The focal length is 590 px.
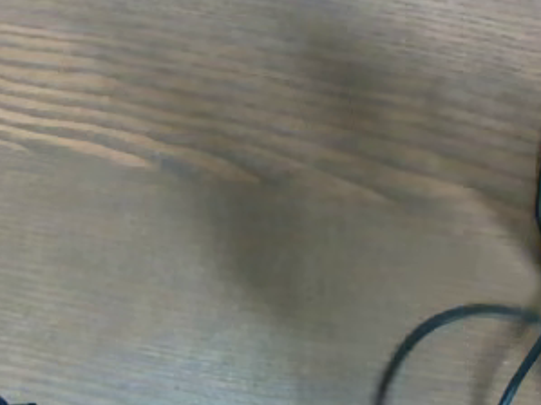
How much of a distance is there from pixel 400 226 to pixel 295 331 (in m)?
0.085

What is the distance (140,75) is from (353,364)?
21.4 cm

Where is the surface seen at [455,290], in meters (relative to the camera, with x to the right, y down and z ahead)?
(0.104, 0.049, 0.324)

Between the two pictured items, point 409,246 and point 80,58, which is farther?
point 80,58

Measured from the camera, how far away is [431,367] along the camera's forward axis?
12.28 inches

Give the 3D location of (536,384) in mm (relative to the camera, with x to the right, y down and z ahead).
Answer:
(144, 99, 309)

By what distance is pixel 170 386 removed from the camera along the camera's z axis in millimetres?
311

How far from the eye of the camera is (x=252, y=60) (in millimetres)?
369

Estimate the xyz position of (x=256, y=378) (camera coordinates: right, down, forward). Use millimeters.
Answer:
(-8, 94, 311)

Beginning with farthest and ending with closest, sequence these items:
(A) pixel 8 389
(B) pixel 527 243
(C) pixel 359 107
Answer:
(C) pixel 359 107
(B) pixel 527 243
(A) pixel 8 389

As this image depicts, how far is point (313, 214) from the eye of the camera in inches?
13.33

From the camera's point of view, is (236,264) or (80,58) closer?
(236,264)

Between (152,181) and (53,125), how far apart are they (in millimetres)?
71

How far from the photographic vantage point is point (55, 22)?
0.378 m

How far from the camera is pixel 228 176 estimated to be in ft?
1.135

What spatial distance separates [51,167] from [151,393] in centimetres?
14.3

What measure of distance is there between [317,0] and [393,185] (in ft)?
0.434

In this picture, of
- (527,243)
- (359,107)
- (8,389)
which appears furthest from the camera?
(359,107)

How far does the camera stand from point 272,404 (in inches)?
12.10

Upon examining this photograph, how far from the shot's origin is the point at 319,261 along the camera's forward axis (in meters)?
0.330

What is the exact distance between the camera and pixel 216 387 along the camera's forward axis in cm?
31.0

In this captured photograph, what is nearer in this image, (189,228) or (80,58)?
(189,228)

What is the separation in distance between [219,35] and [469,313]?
225 millimetres
